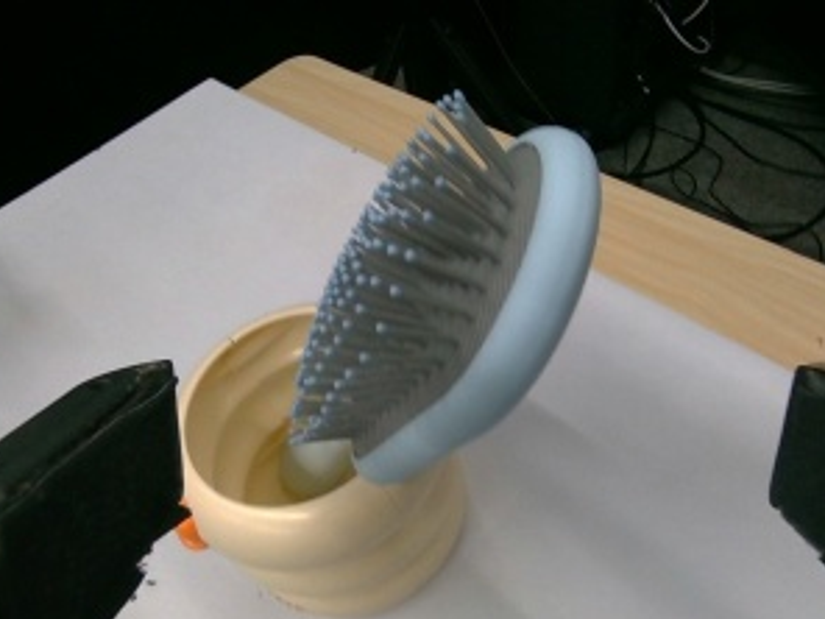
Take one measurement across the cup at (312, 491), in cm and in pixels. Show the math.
Actual size ≈ 12.3 cm
Opposite edges: (198, 371), (411, 596)
Size in pixels = √((411 − 198)² + (596 − 371)²) = 310 px
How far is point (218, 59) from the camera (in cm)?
108.3
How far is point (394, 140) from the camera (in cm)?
49.5
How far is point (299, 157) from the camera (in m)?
0.464
